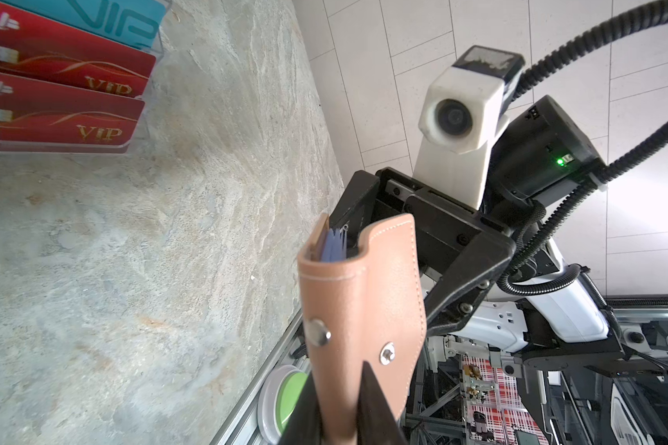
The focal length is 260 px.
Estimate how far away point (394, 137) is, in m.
0.677
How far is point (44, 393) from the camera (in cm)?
17.7
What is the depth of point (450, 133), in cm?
14.2
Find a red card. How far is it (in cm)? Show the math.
Pixel: (28, 45)
Opposite edges: (48, 80), (67, 25)
Span in pixels = √((67 − 48)² + (80 − 25)²) = 58 px
Physical span ≈ 3.7 cm
Depth = focal length × physical span ÷ span in pixels = 260 × 3.7 ÷ 58 = 16.6 cm
